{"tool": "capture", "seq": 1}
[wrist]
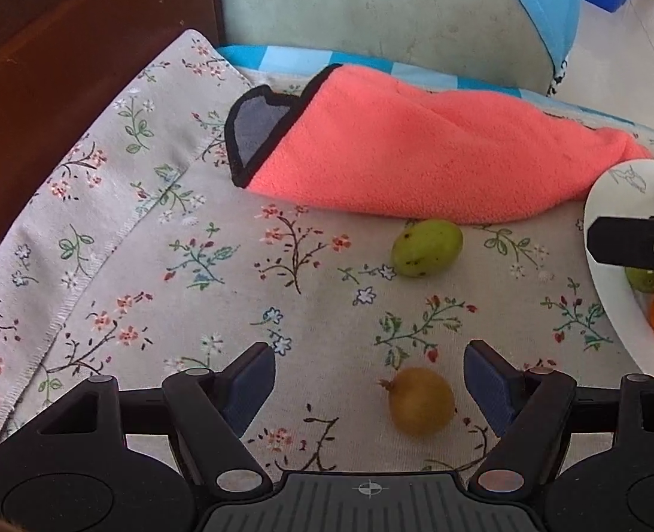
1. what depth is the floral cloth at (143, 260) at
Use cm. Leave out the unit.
23.6
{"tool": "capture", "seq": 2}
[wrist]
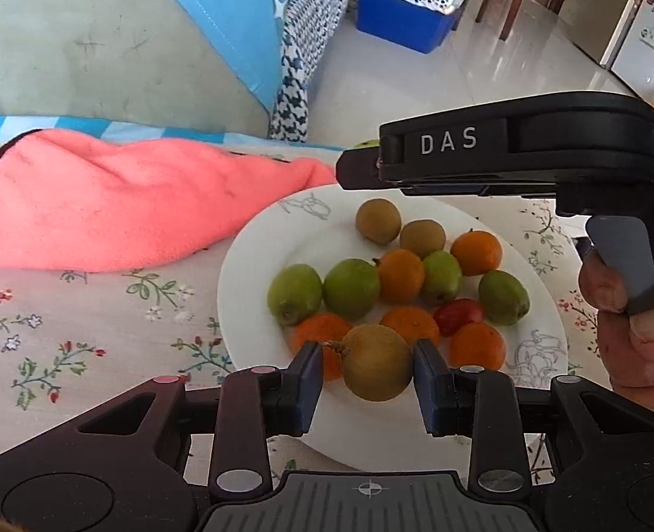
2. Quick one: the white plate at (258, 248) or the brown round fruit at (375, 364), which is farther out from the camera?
white plate
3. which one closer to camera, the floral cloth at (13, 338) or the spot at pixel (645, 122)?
spot at pixel (645, 122)
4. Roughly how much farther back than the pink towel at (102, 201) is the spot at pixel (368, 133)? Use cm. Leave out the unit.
79.2
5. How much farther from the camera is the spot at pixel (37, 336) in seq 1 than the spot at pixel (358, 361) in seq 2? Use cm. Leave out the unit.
5.8
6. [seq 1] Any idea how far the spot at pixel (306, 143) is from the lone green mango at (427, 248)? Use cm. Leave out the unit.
8.8
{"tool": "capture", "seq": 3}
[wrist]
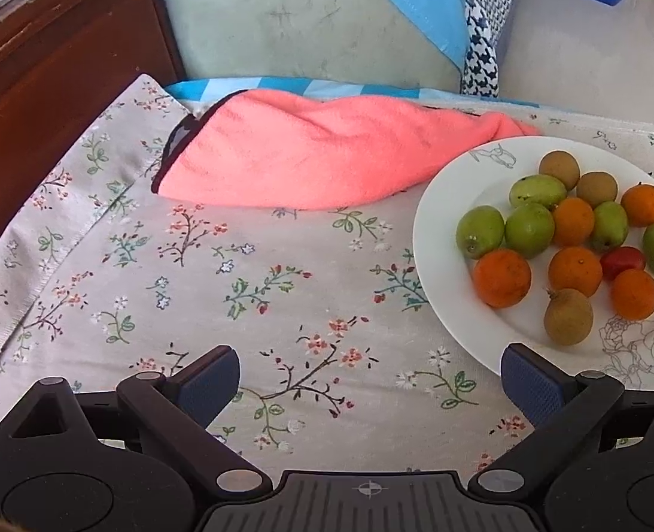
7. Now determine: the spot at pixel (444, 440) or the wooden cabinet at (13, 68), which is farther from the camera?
wooden cabinet at (13, 68)
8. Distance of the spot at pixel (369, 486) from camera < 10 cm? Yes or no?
Yes.
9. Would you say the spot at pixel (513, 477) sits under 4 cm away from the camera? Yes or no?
No.
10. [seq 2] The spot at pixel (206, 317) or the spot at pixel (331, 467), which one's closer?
spot at pixel (331, 467)
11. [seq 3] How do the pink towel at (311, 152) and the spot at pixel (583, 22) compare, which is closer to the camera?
pink towel at (311, 152)
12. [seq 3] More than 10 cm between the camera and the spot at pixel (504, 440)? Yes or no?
Yes.
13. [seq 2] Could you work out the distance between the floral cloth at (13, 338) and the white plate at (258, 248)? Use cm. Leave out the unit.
15.2
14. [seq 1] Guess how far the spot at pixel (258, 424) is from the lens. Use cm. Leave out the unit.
18.4
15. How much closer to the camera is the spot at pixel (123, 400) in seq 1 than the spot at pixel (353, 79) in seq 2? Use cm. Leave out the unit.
115.3
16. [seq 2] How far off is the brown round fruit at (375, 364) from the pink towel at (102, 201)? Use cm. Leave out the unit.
19.6
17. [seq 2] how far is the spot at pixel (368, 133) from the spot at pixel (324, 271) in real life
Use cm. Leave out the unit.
84.1
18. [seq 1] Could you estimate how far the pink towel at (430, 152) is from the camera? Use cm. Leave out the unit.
24.4
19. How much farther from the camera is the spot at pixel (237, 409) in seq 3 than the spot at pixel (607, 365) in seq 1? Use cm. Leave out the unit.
3.7
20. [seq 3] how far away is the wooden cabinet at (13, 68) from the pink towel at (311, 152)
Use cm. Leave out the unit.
25.9
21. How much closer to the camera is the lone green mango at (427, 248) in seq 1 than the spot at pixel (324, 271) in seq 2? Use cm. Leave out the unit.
5.2
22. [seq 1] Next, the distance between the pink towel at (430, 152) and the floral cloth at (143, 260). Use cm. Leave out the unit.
17.3
